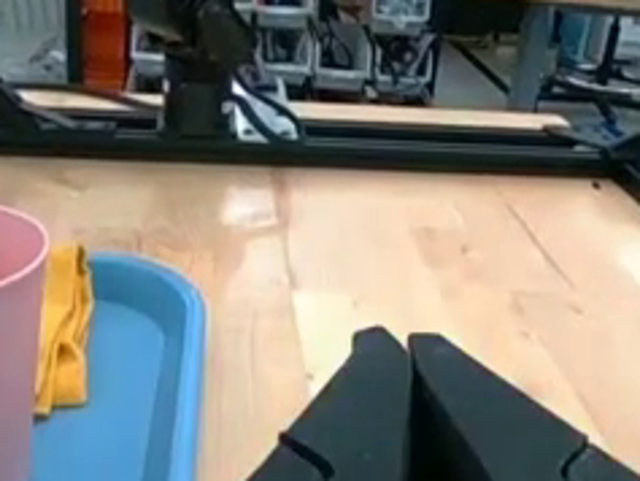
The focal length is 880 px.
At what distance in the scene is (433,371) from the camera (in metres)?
0.089

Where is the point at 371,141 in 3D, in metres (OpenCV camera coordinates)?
(0.043, -0.082, 0.726)

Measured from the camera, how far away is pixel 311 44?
7.614ft

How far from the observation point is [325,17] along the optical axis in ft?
7.721

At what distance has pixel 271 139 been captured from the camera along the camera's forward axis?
701 mm

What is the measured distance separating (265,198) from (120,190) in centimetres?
10.5

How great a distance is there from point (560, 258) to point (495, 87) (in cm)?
291.7

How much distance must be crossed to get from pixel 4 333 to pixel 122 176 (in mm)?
362

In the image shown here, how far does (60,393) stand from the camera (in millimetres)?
401

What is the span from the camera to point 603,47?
11.492ft

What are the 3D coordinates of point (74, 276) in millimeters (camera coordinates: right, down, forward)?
(-134, 20, 476)

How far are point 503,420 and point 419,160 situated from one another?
64.7 cm

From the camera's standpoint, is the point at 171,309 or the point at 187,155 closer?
the point at 171,309

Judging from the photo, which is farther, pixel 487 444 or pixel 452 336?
pixel 452 336

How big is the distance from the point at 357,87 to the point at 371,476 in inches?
89.49

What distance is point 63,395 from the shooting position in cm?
40.0

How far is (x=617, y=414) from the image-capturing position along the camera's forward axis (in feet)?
1.424

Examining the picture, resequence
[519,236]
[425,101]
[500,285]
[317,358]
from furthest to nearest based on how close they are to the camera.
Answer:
1. [425,101]
2. [519,236]
3. [500,285]
4. [317,358]

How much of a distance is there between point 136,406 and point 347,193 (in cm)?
30.3

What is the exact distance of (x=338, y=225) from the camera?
1.990 feet

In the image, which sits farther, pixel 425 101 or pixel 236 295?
pixel 425 101

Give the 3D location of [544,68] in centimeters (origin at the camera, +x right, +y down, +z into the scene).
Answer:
(71.8, -55.0, 278.7)

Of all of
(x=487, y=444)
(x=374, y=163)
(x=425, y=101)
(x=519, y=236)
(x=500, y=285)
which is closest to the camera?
(x=487, y=444)
